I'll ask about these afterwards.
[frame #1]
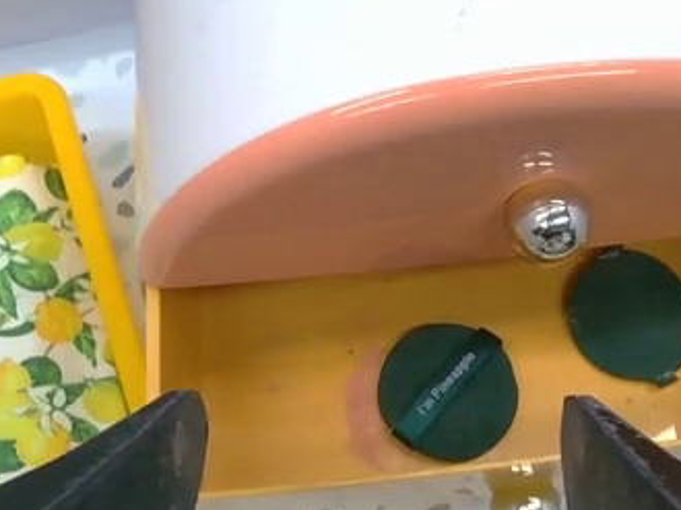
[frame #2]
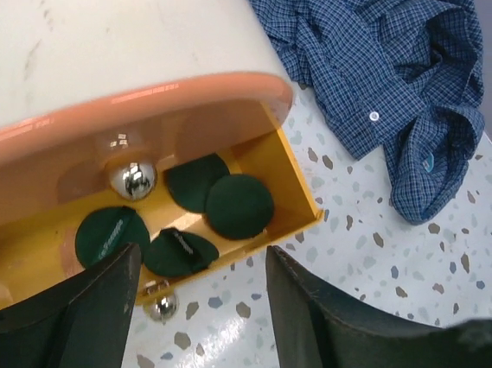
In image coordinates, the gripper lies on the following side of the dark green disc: right.
